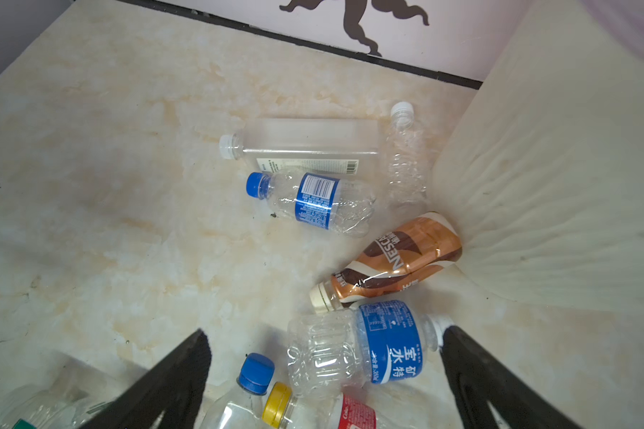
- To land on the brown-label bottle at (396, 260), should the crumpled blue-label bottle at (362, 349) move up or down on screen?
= up
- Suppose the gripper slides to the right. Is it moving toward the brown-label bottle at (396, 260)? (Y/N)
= Y.
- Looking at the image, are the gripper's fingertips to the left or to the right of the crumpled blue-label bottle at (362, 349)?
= left
